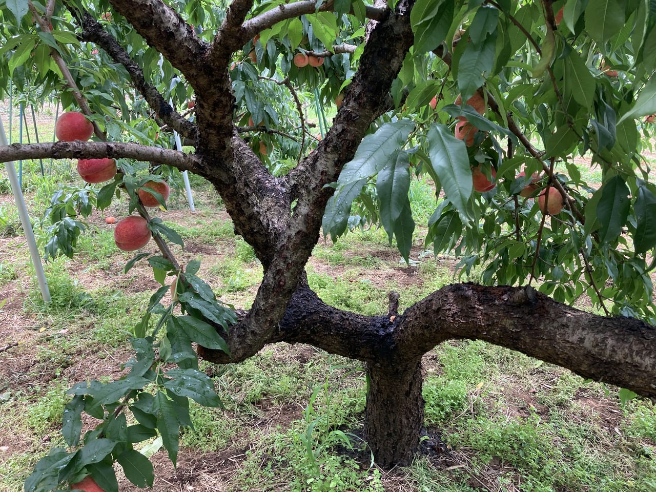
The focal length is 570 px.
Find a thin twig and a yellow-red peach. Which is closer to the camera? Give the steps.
Thin twig: at (541, 224), depth ≈ 107.9 cm
Yellow-red peach: at (96, 169), depth ≈ 121.7 cm
Comparison: 107.9 < 121.7
Closer to the camera: thin twig
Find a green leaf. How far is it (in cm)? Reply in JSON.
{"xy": [451, 168], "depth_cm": 66.6}
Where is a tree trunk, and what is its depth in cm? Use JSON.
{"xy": [393, 411], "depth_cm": 161.0}
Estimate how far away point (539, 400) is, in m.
1.992
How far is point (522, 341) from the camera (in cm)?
107.5
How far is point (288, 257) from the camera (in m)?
1.216
